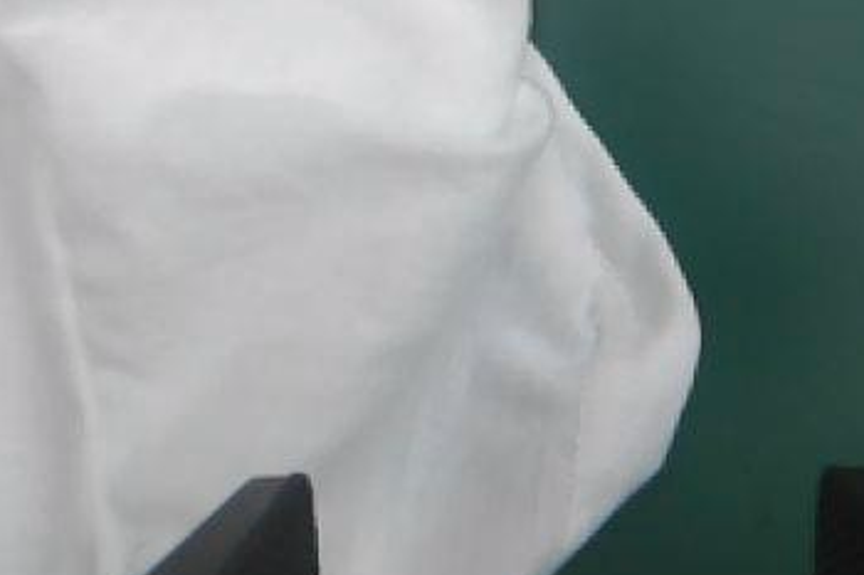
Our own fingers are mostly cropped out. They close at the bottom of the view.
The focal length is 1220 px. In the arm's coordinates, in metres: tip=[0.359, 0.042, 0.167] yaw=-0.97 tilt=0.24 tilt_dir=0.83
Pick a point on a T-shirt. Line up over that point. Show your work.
T-shirt: pixel (122, 75)
Going straight down, the gripper lands at: (571, 373)
Offset right in the picture: about -0.071 m
Offset up in the picture: about 0.047 m
Picture right, in the arm's axes = (cos(yaw), sin(yaw)) = (cos(-0.97), sin(-0.97)) = (0.565, -0.825)
Picture up, in the arm's axes = (-sin(yaw), cos(yaw)) = (0.825, 0.565)
Move = offset right * picture right + offset up * picture up = -0.071 * (0.565, -0.825) + 0.047 * (0.825, 0.565) = (-0.001, 0.085) m
Target = tip + move = (0.359, 0.042) + (-0.001, 0.085) = (0.358, 0.127) m
Length of the move = sqrt((-0.001)^2 + 0.085^2) = 0.085 m
Lined up before moving (within 0.02 m)? 0.085 >= 0.02, so no
